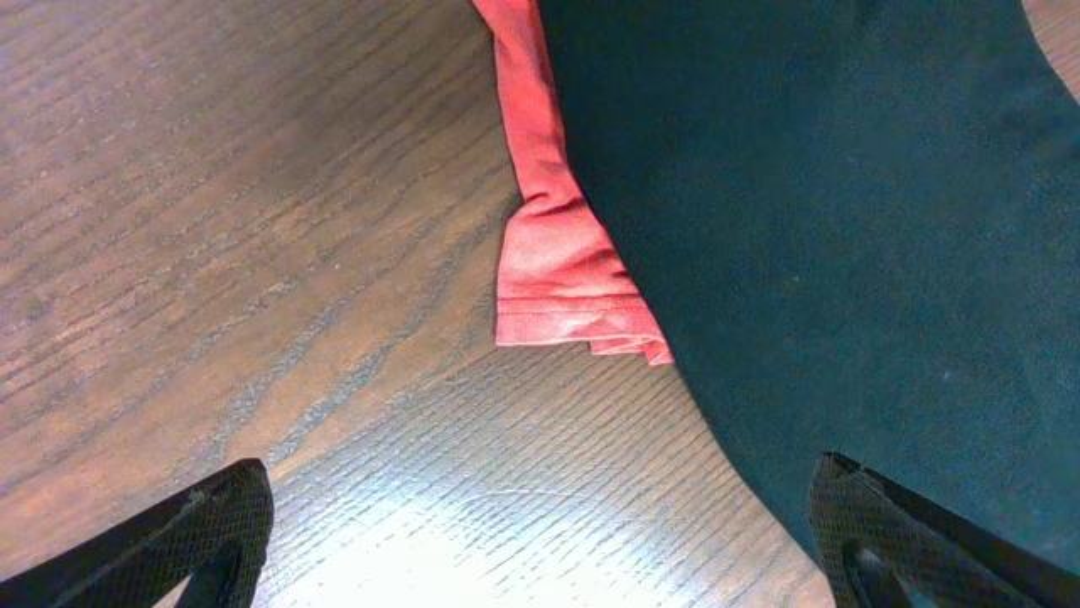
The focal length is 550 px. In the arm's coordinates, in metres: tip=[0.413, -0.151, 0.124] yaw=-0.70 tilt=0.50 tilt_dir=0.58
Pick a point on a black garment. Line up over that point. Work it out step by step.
Black garment: pixel (822, 142)
Spot straight below the gripper: (487, 402)
Offset right in the picture ≈ 0.145 m
Offset up in the picture ≈ 0.112 m
Picture right, in the arm's axes = (cos(yaw), sin(yaw)) = (cos(-0.70), sin(-0.70)) = (0.765, -0.644)
Picture up, in the arm's axes = (-sin(yaw), cos(yaw)) = (0.644, 0.765)
Move = offset right × picture right + offset up × picture up = 0.145 × (0.765, -0.644) + 0.112 × (0.644, 0.765) = (0.183, -0.008) m
Goal = tip + move = (0.413, -0.151) + (0.183, -0.008) = (0.596, -0.159) m
Length of the move = √(0.183² + (-0.008)²) = 0.183 m
Lined up before the move (within 0.02 m)? 0.183 ≥ 0.02, so no
